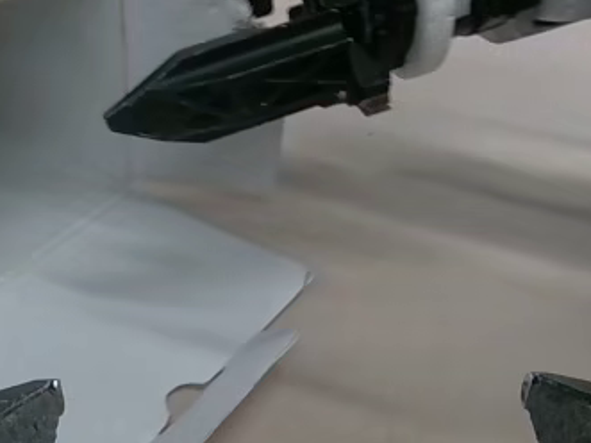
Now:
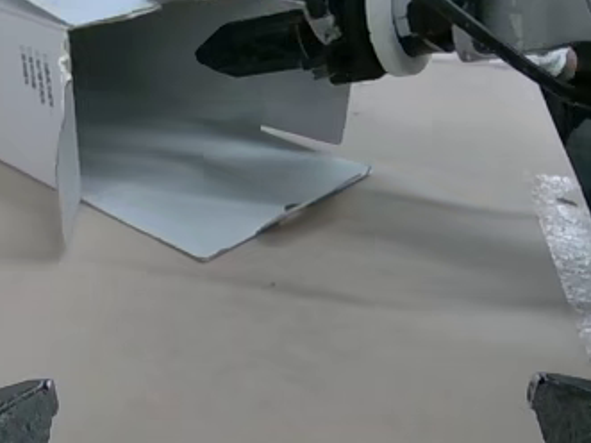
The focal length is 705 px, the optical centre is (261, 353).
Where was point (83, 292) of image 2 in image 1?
hidden
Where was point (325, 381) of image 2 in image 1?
[394, 228]
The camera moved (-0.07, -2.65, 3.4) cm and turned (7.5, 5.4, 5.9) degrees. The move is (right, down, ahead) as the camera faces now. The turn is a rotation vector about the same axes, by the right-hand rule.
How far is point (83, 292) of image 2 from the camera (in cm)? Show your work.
Match in image 1: hidden, so can't triangulate
Estimated depth ~ 29.3 cm
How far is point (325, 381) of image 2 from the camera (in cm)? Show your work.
Match in image 1: (394, 228)
Lens distortion: small
With the camera's turn undone = (394, 228) rotated by (-7.5, -5.4, -5.9) degrees = (316, 313)
Parallax in y = 313 - 381 = -68 px
Pixels from centre = 313 - 353 = -40 px
Depth = (focal length * move down - pixels from centre * move ahead) / parallax = (705 * (-2.65) - (-40) * 3.4) / (-68) = (-1868.25 - (-136)) / (-68) = -1732.25 / (-68) = 25.5 cm
